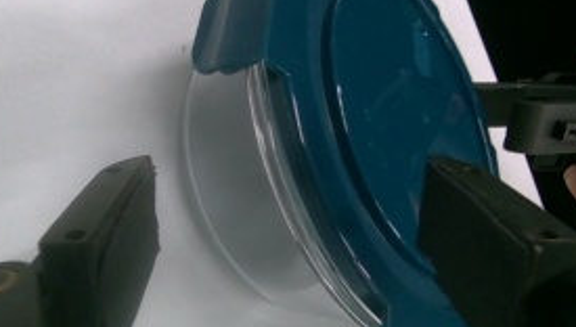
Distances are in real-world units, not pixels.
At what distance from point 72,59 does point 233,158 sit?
0.062m

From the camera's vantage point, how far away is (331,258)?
11.9 cm

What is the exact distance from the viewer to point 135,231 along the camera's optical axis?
8.1cm

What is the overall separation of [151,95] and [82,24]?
1.29 inches

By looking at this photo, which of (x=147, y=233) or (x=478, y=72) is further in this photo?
(x=478, y=72)

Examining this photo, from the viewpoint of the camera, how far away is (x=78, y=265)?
0.204 ft

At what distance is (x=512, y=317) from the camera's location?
0.251 feet

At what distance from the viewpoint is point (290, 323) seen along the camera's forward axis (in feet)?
0.616

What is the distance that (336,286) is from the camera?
0.397 feet

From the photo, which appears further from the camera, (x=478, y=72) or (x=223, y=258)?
(x=478, y=72)

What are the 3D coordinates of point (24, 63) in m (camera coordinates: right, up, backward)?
(-0.078, 0.030, -0.127)

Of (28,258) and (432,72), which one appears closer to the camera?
(28,258)

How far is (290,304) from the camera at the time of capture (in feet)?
0.610

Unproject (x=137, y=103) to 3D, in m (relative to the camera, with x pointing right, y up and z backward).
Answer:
(-0.053, 0.021, -0.155)

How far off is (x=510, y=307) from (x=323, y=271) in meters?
0.051

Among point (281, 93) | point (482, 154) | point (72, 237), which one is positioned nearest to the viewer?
point (72, 237)

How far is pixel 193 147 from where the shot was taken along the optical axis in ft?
0.543

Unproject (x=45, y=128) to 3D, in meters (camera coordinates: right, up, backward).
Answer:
(-0.072, 0.010, -0.128)

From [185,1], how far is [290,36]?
0.086m

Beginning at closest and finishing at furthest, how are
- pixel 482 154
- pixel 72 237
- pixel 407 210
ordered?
pixel 72 237 < pixel 407 210 < pixel 482 154

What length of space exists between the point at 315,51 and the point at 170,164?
0.067 meters

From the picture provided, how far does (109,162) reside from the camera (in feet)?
0.465

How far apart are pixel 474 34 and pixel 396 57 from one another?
39.8 centimetres
